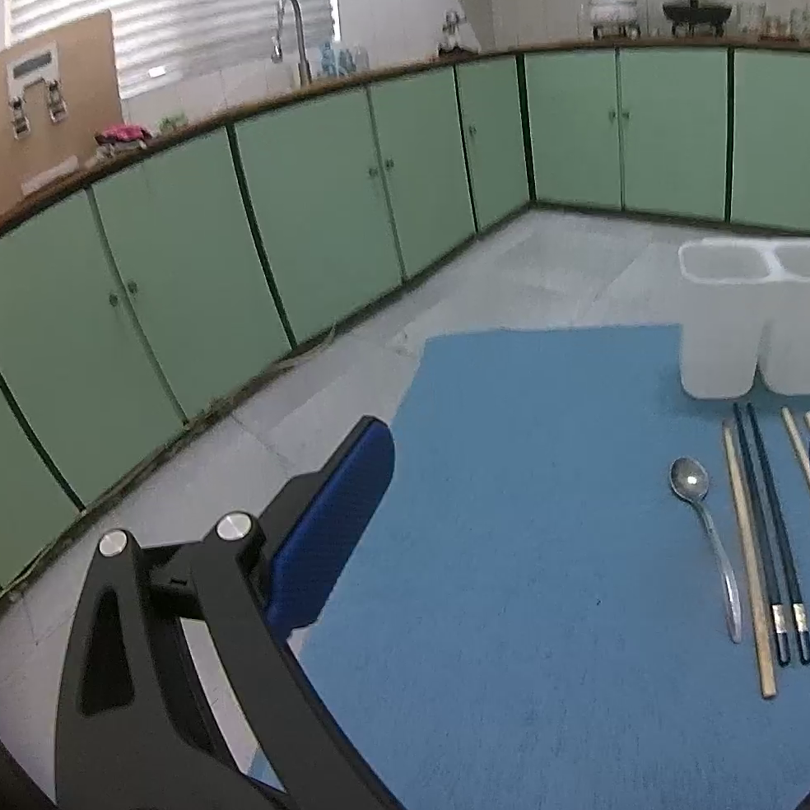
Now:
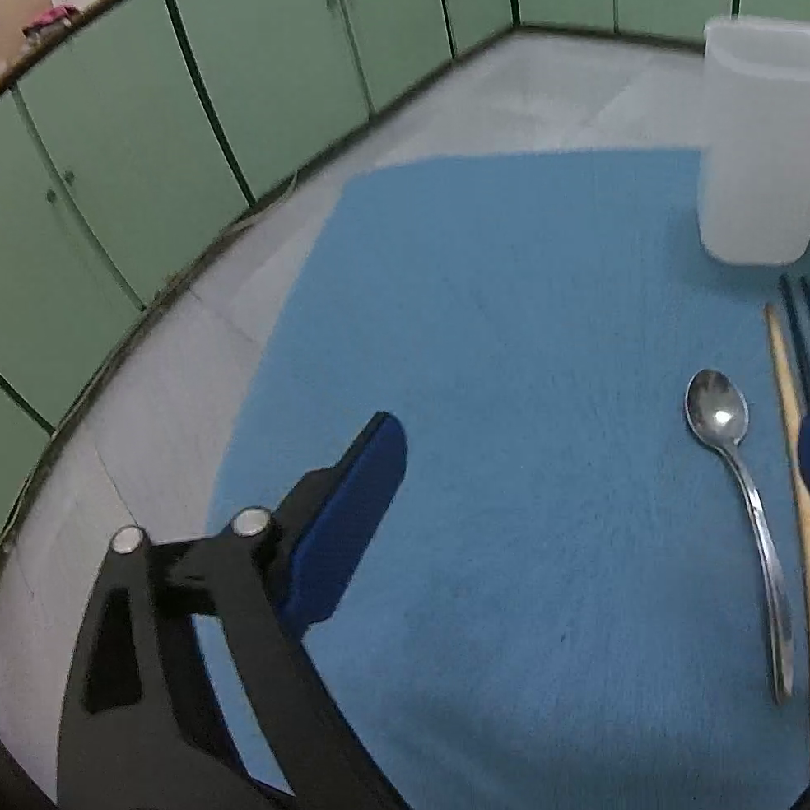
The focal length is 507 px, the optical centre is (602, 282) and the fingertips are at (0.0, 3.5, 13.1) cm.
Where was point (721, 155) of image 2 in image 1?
[688, 330]
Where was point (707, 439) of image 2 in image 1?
[683, 494]
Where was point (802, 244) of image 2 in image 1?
[748, 383]
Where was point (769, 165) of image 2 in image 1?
[716, 335]
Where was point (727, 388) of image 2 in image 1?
[696, 466]
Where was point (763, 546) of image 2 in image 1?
[719, 553]
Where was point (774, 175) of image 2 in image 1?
[720, 341]
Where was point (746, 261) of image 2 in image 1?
[711, 396]
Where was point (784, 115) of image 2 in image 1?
[721, 306]
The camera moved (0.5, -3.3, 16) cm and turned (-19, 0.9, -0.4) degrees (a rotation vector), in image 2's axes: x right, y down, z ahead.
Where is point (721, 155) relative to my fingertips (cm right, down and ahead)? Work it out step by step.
Same point in image 1: (688, 330)
Lens distortion: too large to triangulate
Depth by eye: about 24.1 cm
Right of the camera: about 5.9 cm
Down from the camera: about -6.3 cm
Offset = (right, down, depth) - fingertips = (5.9, -6.3, 24.1) - (0.0, 3.5, 13.1) = (5.9, -9.8, 11.0) cm
Would the fingertips close on that exact spot? no
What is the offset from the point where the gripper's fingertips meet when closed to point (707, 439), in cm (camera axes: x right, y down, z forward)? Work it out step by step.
Same point in image 1: (683, 494)
Lens distortion: too large to triangulate
Depth by eye: about 20.6 cm
Right of the camera: about 4.5 cm
Down from the camera: about 6.7 cm
Offset = (right, down, depth) - fingertips = (4.5, 6.7, 20.6) - (0.0, 3.5, 13.1) = (4.5, 3.2, 7.5) cm
Would the fingertips close on that exact spot? no
